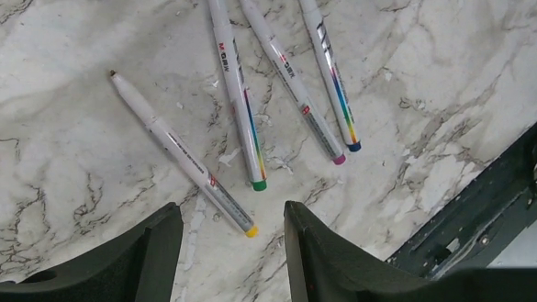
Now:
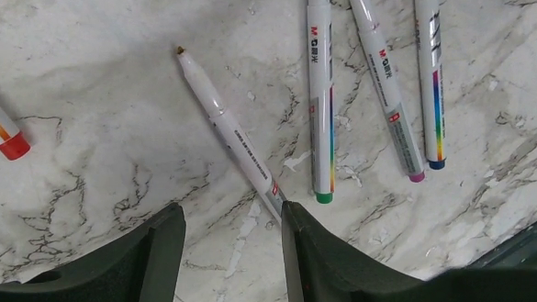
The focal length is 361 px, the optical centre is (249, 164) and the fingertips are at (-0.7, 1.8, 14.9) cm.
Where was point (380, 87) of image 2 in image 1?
[288, 86]
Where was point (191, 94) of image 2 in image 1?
[127, 107]
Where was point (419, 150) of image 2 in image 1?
[335, 137]
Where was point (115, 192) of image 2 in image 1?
[73, 199]
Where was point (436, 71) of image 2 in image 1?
[332, 68]
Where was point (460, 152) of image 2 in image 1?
[375, 136]
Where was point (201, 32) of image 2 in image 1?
[129, 57]
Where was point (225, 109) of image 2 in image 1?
[157, 117]
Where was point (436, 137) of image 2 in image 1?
[346, 123]
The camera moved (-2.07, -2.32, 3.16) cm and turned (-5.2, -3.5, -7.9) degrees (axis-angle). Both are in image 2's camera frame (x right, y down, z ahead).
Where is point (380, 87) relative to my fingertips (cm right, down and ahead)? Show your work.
Match in image 1: (288, 86)
Lens distortion: small
Corrected for the turn = (288, 86) rotated by (5.2, 3.5, 7.9) degrees = (325, 58)
Shift in x = 325 - 380 = -55 px
Pixels from centre = 325 - 249 = 76 px
Depth = (focal length * move right - pixels from centre * move ahead) / shift = (361 * (-2.07) - 76 * 3.16) / (-55) = (-747.27 - 240.16) / (-55) = -987.43 / (-55) = 18.0 cm
Right of the camera = (x - centre x) * depth / focal length = (380 - 249) * 18.0 / 361 = 6.5 cm
Down from the camera = (y - centre y) * depth / focal length = (87 - 164) * 18.0 / 361 = -3.8 cm
Offset = (right, down, depth) - fingertips = (6.5, -3.8, 18.0) - (-0.7, 1.8, 14.9) = (7.2, -5.6, 3.1) cm
Would closing now pinch that exact spot? no
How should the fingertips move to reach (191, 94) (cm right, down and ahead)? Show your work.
Match in image 1: (127, 107)
Lens distortion: small
Corrected for the turn = (127, 107) rotated by (5.2, 3.5, 7.9) degrees = (160, 59)
Shift in y = 59 - 94 = -35 px
Pixels from centre = 59 - 164 = -105 px
Depth = (focal length * move down - pixels from centre * move ahead) / shift = (361 * (-2.32) - (-105) * 3.16) / (-35) = (-837.52 - (-331.8)) / (-35) = -505.72 / (-35) = 14.4 cm
Right of the camera = (x - centre x) * depth / focal length = (191 - 249) * 14.4 / 361 = -2.3 cm
Down from the camera = (y - centre y) * depth / focal length = (94 - 164) * 14.4 / 361 = -2.8 cm
Offset = (right, down, depth) - fingertips = (-2.3, -2.8, 14.4) - (-0.7, 1.8, 14.9) = (-1.6, -4.6, -0.5) cm
Would closing now pinch that exact spot? no
